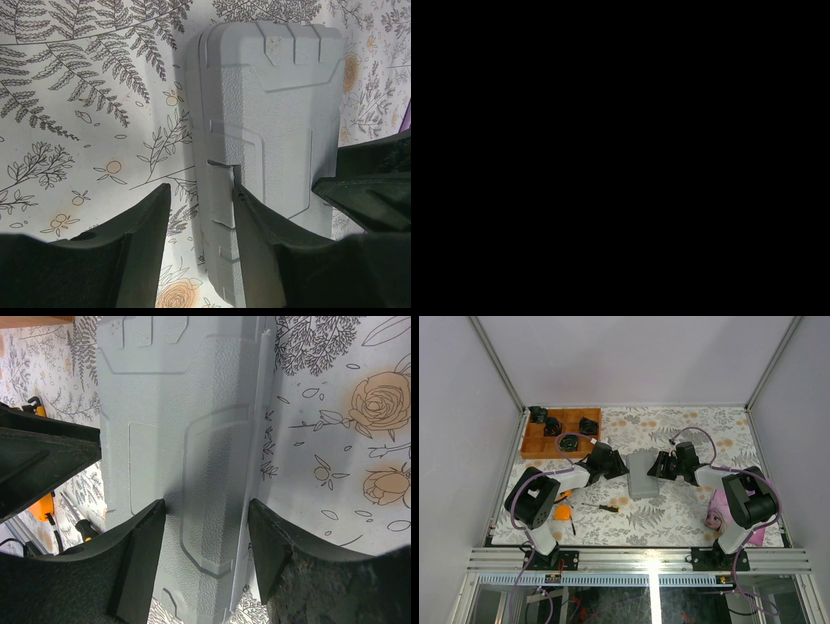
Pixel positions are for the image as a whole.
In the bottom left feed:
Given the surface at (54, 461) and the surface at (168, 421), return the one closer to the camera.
the surface at (168, 421)

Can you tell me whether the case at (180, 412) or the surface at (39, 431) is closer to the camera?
the case at (180, 412)

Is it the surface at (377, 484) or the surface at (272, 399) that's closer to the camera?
the surface at (377, 484)

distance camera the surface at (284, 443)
14.7 centimeters

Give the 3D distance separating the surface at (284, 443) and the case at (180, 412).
6.3 centimeters

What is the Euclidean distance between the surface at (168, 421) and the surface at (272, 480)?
7.3 centimeters

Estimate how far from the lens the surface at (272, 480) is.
15.6 centimeters

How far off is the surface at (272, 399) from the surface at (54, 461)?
15.5 centimeters

